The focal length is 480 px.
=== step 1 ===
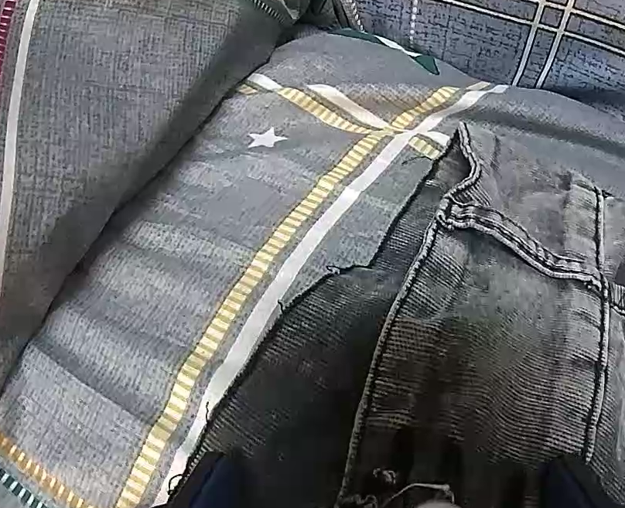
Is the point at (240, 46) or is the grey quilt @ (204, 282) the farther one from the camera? the point at (240, 46)
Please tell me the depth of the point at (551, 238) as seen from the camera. 0.153 m
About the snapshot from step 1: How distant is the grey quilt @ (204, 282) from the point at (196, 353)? 0.027 m
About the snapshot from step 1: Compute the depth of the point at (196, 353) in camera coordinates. 0.149 m
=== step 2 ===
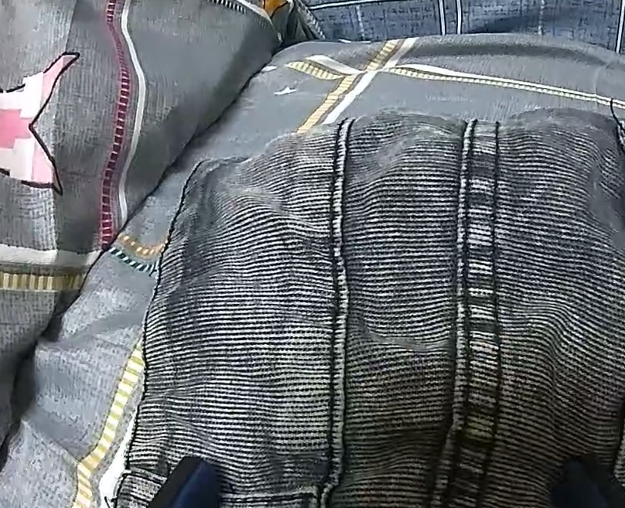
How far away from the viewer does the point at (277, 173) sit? 0.140 m
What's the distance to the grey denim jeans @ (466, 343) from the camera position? 0.095 m
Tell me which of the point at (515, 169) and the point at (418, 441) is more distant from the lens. the point at (515, 169)
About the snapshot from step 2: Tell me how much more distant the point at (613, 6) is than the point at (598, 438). 0.219 m
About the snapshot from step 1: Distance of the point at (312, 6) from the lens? 0.271 m
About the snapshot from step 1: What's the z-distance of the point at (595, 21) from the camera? 0.208 m
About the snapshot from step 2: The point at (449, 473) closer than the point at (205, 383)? yes
